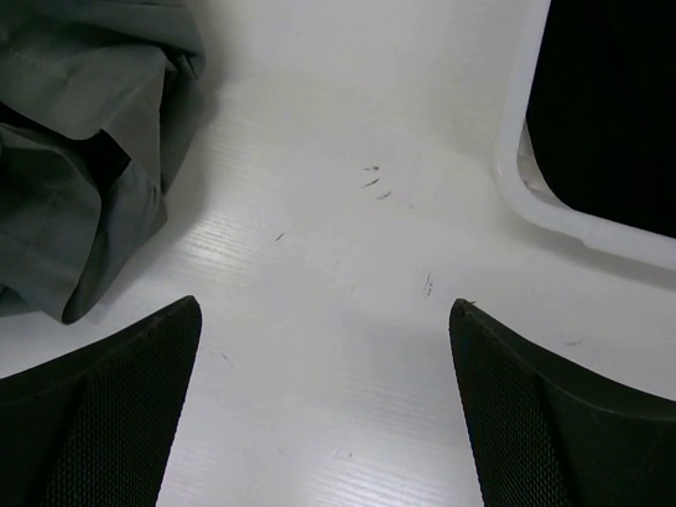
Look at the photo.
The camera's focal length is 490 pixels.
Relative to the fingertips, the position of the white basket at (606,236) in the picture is higher.
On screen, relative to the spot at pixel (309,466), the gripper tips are higher.
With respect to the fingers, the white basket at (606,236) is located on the right.
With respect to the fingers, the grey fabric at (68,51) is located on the left.
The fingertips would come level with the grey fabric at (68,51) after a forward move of 21 cm.
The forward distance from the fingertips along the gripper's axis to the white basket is 10 cm.
